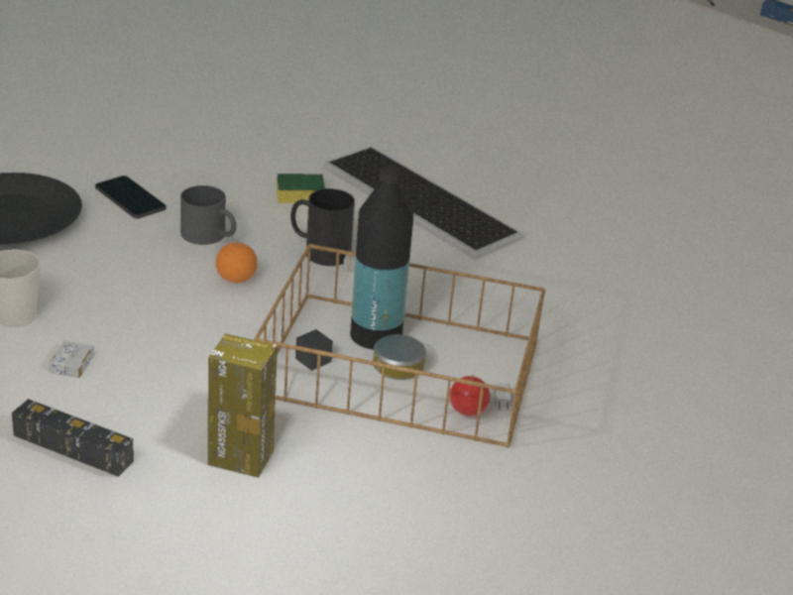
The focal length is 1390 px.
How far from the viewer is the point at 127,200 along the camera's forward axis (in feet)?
8.580

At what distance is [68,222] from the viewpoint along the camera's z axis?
2.512 meters

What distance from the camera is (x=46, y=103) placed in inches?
116.15

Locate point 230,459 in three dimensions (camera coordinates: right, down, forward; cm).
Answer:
(-23.8, 23.2, 199.1)

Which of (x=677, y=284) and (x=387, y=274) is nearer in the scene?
(x=387, y=274)

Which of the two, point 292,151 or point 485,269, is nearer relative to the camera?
point 485,269

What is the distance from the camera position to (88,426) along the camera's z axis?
1992mm

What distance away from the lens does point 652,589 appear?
6.124 ft

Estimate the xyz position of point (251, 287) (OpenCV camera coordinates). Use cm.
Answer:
(-25.2, -1.8, 241.4)

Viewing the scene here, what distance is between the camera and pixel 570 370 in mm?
2278

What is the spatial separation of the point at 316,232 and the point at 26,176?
0.603 meters

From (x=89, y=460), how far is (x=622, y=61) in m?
1.890

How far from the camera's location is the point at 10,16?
3327 millimetres

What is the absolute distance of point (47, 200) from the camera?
259.8 cm

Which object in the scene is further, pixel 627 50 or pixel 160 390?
pixel 627 50

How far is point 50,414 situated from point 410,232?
617 millimetres

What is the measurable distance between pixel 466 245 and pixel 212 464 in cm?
76.0

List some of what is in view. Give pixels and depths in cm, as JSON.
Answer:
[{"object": "plug", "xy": [503, 397], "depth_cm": 217.3}, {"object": "box", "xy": [71, 359], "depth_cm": 216.5}]
